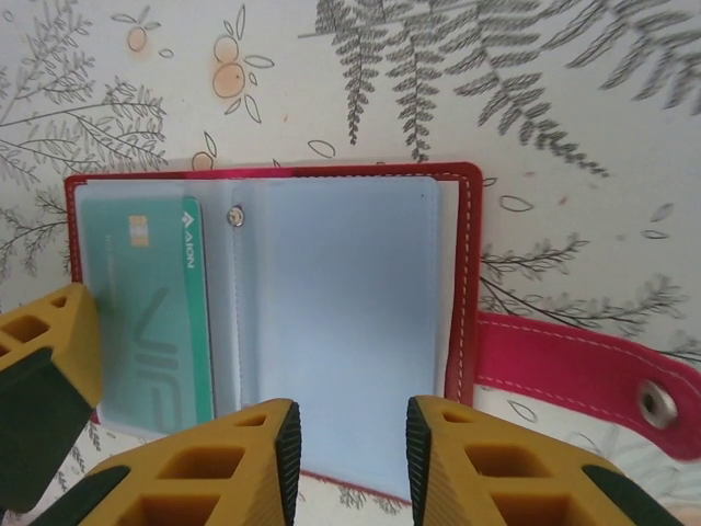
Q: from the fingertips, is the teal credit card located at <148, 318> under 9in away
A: Yes.
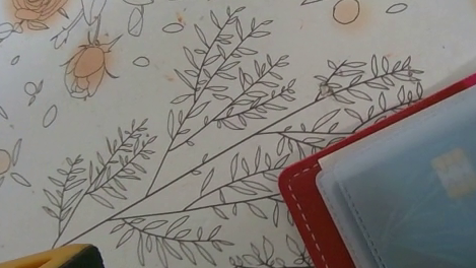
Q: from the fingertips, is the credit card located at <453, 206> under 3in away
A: Yes.
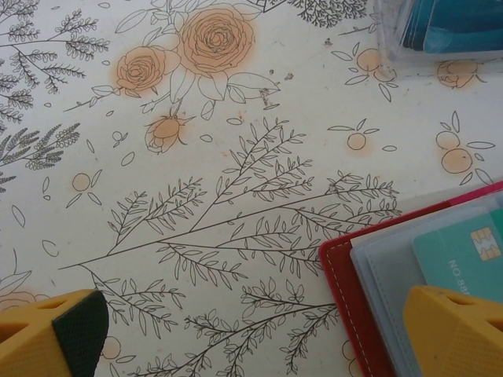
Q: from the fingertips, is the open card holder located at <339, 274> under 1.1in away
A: No.
